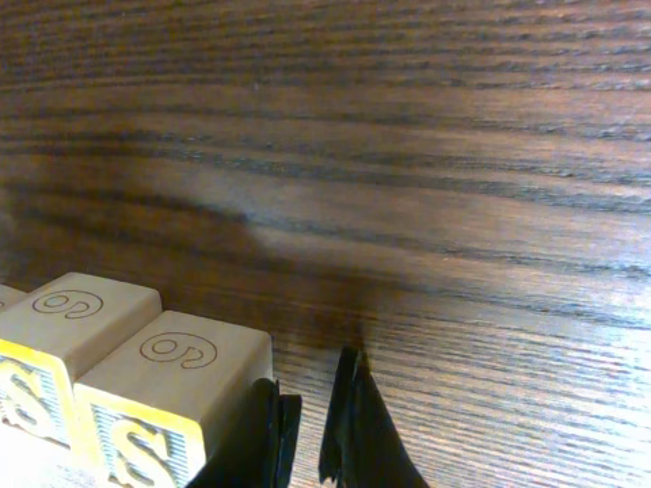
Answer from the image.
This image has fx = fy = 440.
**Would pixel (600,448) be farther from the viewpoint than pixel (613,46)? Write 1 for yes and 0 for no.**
1

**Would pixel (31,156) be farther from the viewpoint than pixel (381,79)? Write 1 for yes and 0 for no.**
1

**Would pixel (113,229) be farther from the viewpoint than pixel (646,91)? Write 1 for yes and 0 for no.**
1

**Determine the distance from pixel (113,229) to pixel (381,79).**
approximately 7.5 centimeters

